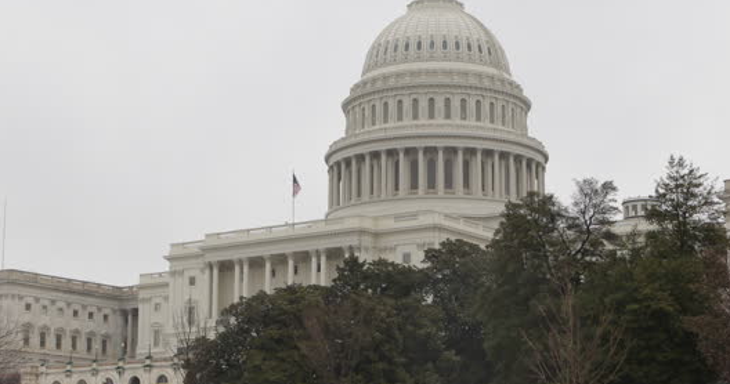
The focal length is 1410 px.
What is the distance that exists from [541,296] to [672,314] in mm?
9894

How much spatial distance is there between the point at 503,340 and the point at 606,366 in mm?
10297

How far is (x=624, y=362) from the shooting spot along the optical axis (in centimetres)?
5275

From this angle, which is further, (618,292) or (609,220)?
(609,220)

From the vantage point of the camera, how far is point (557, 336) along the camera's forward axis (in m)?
52.1

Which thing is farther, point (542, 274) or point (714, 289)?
point (542, 274)

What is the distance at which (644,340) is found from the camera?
52.4m

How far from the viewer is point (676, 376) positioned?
51.9m

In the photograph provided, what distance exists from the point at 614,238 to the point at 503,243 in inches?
196

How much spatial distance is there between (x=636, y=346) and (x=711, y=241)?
7382 mm

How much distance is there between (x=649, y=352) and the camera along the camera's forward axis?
5208 centimetres

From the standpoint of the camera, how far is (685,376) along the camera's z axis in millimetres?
51660

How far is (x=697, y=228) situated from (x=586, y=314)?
6.51m

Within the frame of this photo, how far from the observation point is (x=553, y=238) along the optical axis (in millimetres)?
62649

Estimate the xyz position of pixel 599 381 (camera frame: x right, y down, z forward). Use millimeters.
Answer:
(9033, 7327, 53952)

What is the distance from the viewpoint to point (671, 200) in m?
58.6

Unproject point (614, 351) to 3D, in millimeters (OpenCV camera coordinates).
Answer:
(9325, 5966, 52300)

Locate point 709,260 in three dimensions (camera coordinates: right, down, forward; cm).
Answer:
(1273, 252, 5158)

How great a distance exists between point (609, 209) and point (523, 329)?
7423 mm

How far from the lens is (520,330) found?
196 ft
